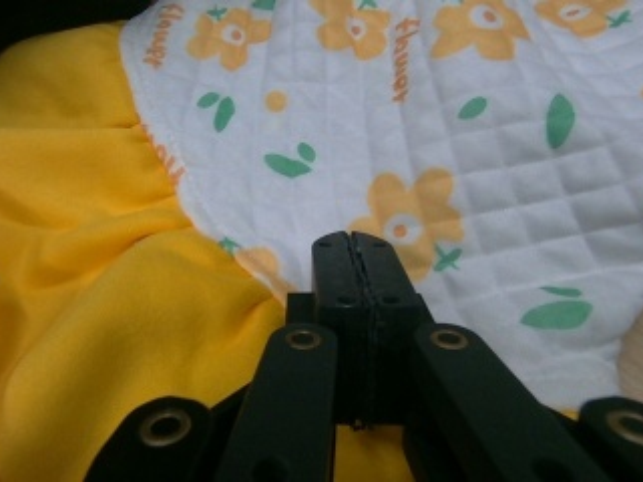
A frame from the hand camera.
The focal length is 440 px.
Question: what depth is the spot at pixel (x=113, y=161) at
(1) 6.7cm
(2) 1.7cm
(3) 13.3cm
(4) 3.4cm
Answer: (3) 13.3cm

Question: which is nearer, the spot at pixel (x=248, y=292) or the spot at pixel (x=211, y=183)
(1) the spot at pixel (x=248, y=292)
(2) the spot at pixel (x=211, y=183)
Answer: (1) the spot at pixel (x=248, y=292)

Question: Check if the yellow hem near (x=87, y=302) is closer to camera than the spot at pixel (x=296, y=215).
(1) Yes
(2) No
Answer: (1) Yes

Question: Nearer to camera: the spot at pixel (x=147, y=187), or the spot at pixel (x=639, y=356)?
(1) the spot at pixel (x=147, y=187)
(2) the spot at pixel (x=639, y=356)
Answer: (2) the spot at pixel (x=639, y=356)

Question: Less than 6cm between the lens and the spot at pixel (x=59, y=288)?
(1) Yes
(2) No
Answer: (2) No

